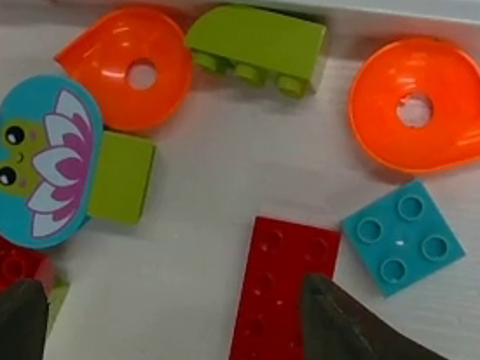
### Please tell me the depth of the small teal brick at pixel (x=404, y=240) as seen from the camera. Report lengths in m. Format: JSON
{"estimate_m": 0.240}

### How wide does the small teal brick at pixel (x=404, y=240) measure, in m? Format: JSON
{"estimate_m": 0.031}

